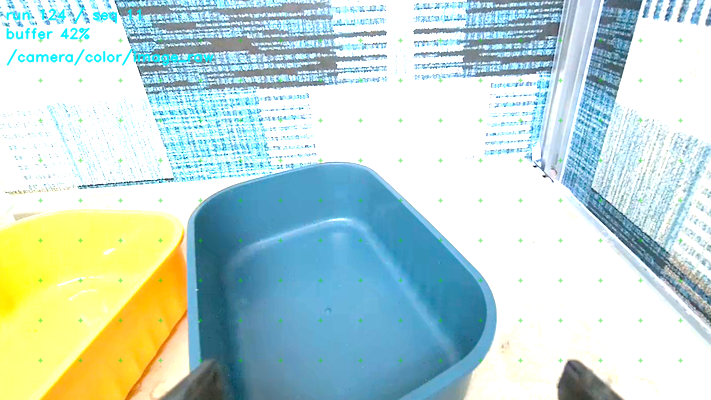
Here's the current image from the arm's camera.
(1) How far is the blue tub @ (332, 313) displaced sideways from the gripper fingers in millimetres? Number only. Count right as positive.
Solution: -45
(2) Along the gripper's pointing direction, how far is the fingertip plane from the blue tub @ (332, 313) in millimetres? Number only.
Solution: 140
